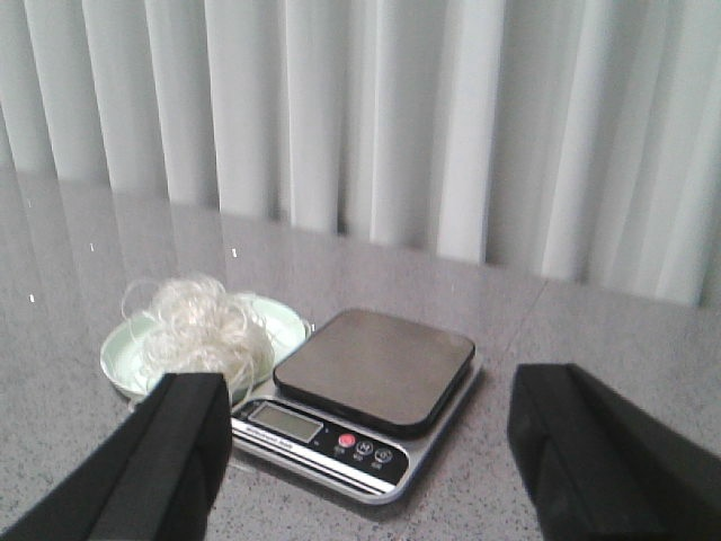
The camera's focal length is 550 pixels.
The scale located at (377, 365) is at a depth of 0.466 meters.
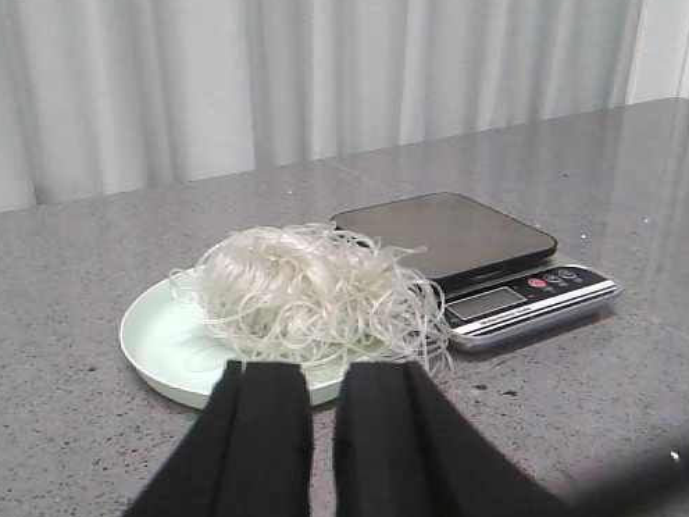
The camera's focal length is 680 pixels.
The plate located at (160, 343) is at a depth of 0.450 meters.
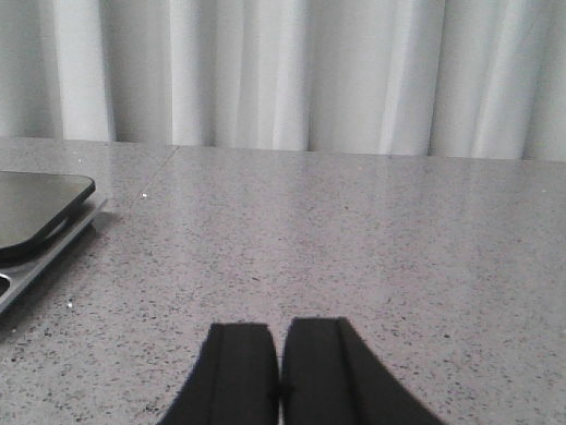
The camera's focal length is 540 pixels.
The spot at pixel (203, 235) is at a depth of 0.449 meters.
